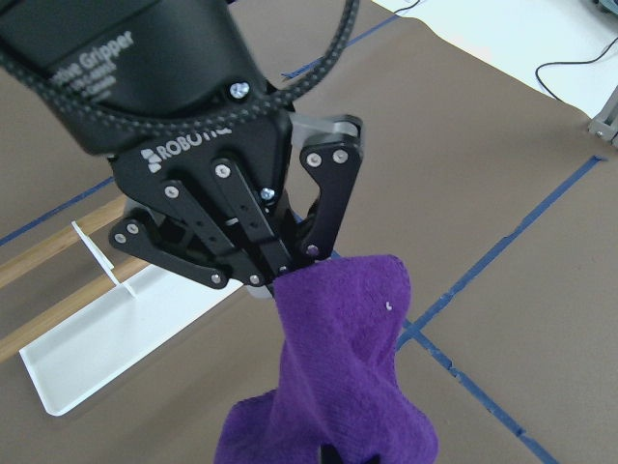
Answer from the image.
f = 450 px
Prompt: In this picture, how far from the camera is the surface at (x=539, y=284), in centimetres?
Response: Approx. 47.9 centimetres

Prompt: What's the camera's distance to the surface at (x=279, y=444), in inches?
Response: Approx. 6.0 inches

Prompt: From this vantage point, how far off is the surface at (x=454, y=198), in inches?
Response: Approx. 21.5 inches

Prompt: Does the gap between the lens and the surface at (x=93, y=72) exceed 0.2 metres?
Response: No

